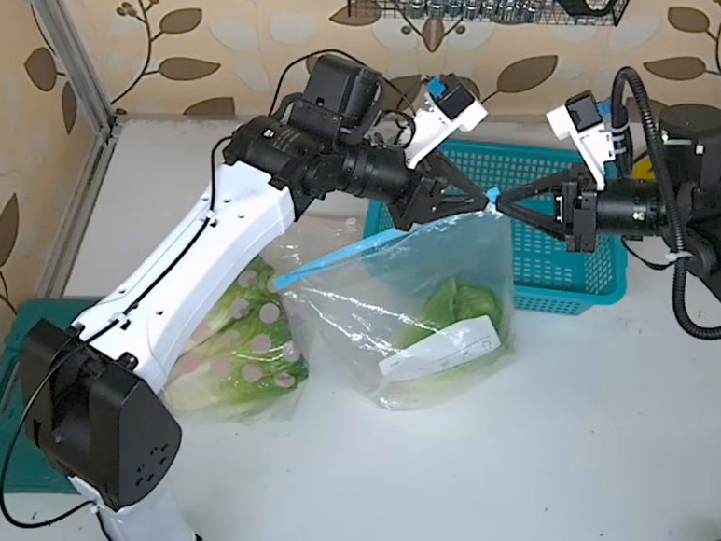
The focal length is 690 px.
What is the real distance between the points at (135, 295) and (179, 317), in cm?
3.4
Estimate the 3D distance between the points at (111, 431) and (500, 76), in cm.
91.5
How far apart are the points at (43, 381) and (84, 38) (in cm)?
83.9
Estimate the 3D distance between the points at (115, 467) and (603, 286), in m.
0.681
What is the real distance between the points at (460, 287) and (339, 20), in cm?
50.9
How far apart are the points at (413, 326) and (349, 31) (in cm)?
54.3
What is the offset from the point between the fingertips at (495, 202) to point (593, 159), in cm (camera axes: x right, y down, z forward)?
8.6, -4.3, -5.5
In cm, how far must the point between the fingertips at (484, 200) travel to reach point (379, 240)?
12.4
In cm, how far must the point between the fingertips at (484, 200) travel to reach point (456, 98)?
13.0
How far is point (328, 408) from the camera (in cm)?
91.0
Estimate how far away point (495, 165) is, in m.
1.072
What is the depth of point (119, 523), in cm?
54.4
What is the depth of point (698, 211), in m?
0.610
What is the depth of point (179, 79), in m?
1.209
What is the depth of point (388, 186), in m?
0.657
